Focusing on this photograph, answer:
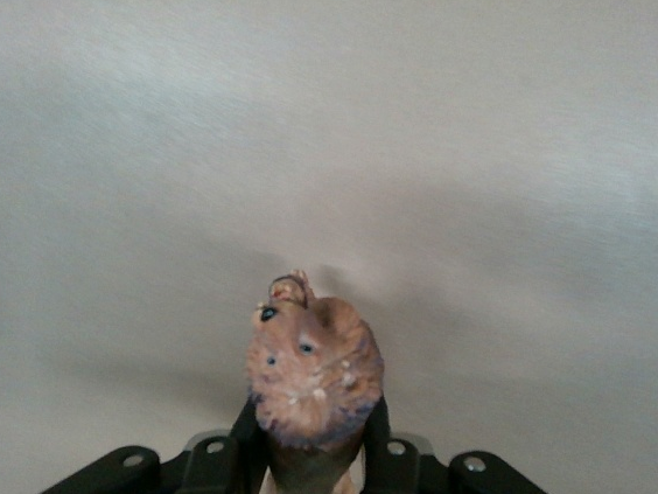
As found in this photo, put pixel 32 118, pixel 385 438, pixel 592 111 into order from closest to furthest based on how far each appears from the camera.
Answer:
pixel 385 438 < pixel 592 111 < pixel 32 118

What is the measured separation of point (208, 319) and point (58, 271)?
0.219 ft

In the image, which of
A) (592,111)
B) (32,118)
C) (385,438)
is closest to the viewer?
(385,438)

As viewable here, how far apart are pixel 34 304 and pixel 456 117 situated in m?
0.190

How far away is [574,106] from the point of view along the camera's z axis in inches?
6.20

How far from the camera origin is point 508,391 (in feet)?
0.582

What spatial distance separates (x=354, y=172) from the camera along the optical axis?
6.73 inches

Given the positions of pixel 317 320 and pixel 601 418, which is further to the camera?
pixel 601 418

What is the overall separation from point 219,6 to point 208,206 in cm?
7.3

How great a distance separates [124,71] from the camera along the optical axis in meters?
0.176

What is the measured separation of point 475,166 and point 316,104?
0.206 feet

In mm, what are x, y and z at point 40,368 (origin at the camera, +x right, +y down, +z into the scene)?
(-128, 54, 202)

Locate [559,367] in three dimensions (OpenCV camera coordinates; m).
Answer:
(0.091, 0.047, 0.173)

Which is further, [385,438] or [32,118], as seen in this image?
[32,118]

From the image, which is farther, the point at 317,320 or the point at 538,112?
the point at 538,112

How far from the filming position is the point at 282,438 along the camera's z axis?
0.355ft

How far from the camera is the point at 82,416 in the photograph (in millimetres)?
203

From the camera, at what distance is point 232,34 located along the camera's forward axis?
0.168m

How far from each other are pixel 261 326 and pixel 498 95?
0.116 m

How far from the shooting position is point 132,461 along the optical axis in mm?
109

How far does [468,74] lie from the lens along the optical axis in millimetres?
160

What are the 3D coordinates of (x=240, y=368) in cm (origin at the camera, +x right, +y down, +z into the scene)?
(-3.7, 5.1, 19.0)

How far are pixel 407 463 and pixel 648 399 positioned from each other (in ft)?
0.402
